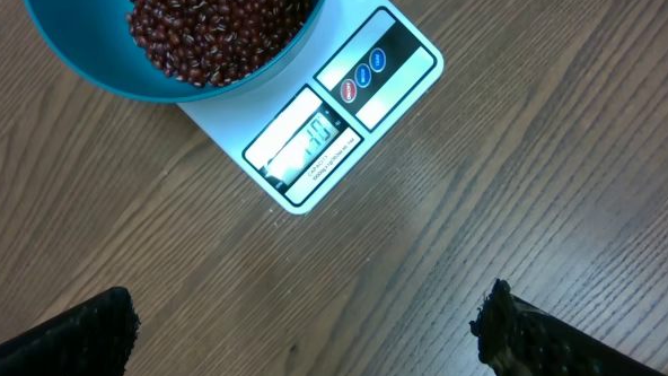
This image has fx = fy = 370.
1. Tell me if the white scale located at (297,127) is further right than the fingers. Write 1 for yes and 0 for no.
0
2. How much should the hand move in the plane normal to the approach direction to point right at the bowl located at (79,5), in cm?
left: 14 centimetres, up: 7 centimetres
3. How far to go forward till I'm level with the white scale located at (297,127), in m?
~0.17 metres
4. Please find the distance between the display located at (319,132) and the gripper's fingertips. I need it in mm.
~172 millimetres
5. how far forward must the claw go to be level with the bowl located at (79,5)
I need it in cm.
~17 centimetres
